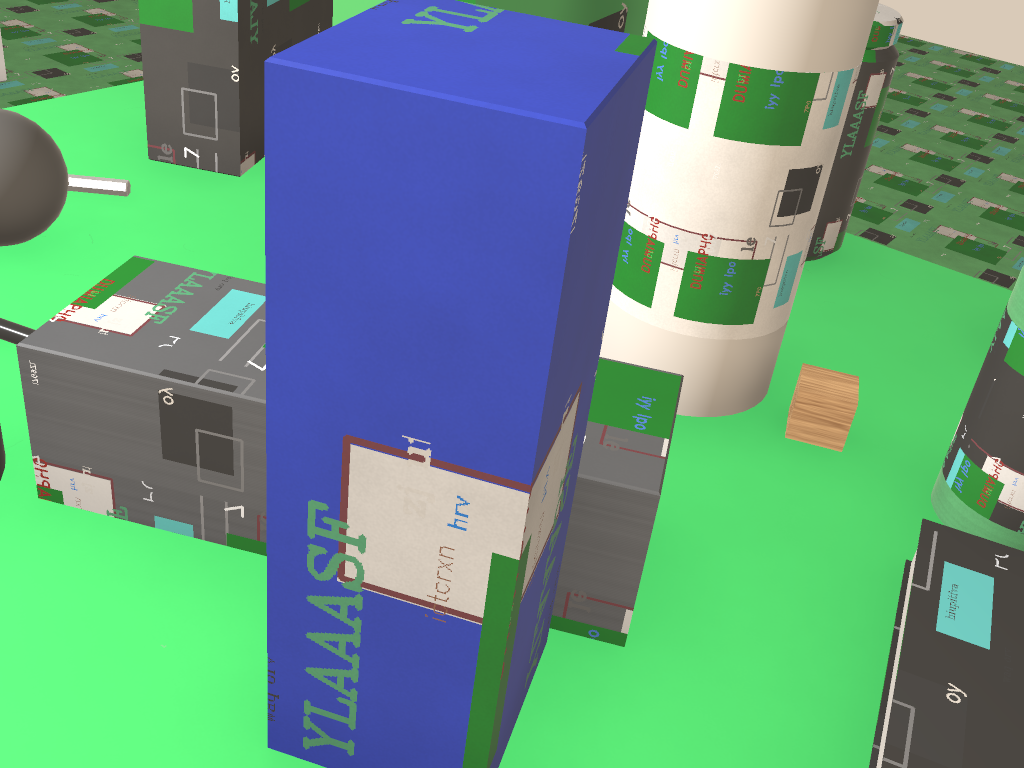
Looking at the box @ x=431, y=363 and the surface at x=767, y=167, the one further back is the surface at x=767, y=167.
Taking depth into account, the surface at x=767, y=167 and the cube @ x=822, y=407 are 10.9 centimeters apart.
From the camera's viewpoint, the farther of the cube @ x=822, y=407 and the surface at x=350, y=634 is the cube @ x=822, y=407.
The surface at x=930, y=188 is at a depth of 292.6 centimeters.
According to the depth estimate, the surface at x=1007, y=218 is 279.8 centimeters from the camera.
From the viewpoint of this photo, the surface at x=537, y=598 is 29.9 centimeters away.
